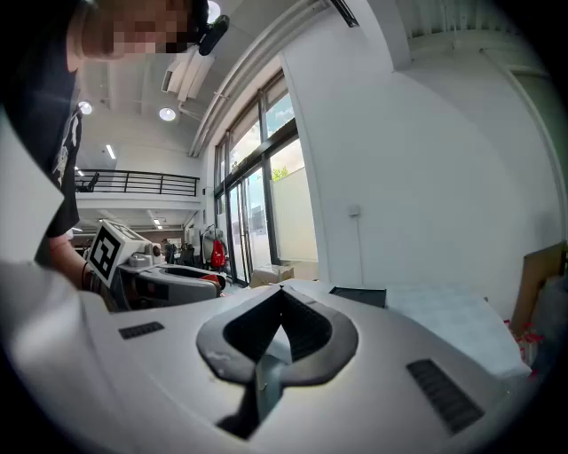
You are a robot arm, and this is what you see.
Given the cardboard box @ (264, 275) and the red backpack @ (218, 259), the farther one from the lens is the red backpack.
